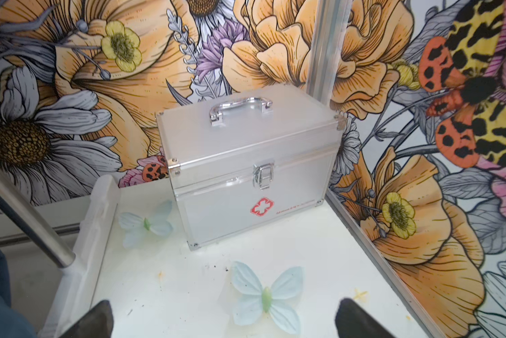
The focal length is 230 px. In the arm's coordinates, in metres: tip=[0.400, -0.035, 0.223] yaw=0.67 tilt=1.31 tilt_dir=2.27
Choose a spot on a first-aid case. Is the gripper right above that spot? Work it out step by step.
First-aid case: pixel (251, 145)
Where the gripper would land: below the picture
Error right in the picture ≈ 0.027 m
Error up in the picture ≈ 0.207 m
Picture right, in the arm's axes = (cos(yaw), sin(yaw)) = (cos(0.67), sin(0.67)) = (0.784, 0.621)
Picture up, in the arm's axes = (-sin(yaw), cos(yaw)) = (-0.621, 0.784)
Move = error right × picture right + error up × picture up = 0.027 × (0.784, 0.621) + 0.207 × (-0.621, 0.784) = (-0.107, 0.179) m
Goal = tip + move = (0.400, -0.035) + (-0.107, 0.179) = (0.293, 0.144) m
Length of the move = √((-0.107)² + 0.179²) = 0.209 m
Lined up (within 0.02 m)? 0.209 ≥ 0.02, so no
